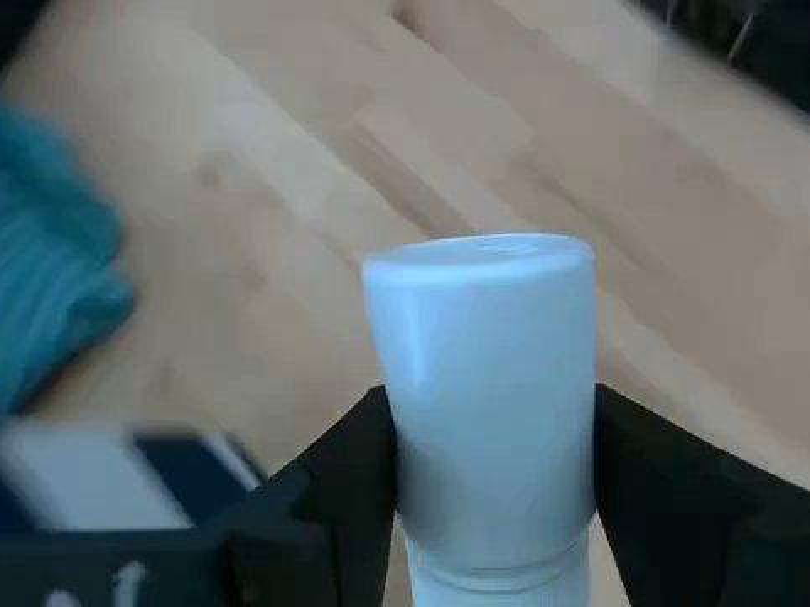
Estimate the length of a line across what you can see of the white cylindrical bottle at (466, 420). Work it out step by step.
Physical size ≈ 3.3 cm
Edge pixels: (395, 420), (591, 420)
Size in pixels = 591 - 395 = 196 px
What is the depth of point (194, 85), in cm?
39.8
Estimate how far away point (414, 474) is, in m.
0.094
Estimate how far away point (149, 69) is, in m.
0.411
